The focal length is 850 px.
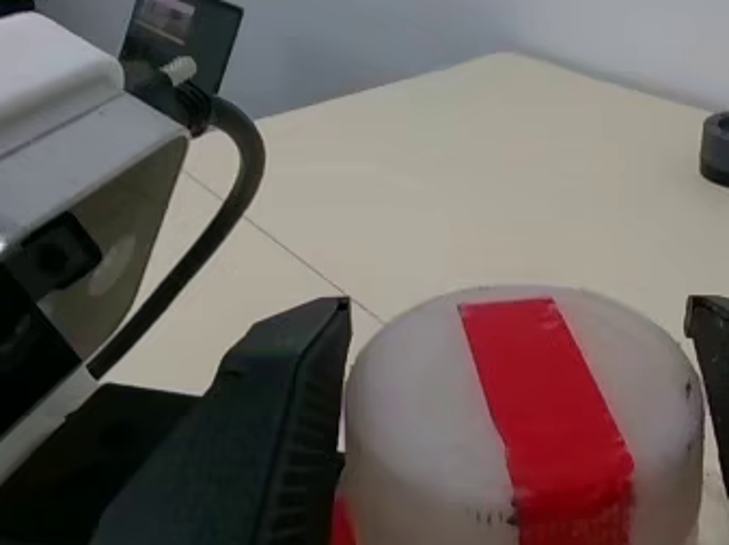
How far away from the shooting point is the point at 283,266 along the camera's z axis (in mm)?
509

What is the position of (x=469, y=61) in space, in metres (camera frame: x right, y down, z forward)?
(0.101, -0.204, 0.811)

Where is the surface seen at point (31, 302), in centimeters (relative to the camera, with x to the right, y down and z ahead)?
(-3.8, 0.3, 10.2)

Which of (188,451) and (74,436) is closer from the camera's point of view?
(188,451)

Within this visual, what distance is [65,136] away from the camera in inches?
3.91

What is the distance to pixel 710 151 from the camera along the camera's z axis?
55.3 centimetres

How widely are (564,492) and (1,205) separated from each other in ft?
0.204

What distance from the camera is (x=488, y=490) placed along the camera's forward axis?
0.076m

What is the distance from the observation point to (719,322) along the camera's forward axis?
0.087 metres

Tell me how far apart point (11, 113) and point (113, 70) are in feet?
0.050

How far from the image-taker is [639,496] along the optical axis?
0.079m

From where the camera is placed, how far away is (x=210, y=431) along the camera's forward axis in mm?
72

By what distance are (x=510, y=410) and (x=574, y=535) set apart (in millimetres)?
14

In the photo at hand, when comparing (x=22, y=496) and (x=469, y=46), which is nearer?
(x=22, y=496)

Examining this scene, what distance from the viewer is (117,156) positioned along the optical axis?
0.101 m

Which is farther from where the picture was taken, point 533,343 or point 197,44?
point 197,44
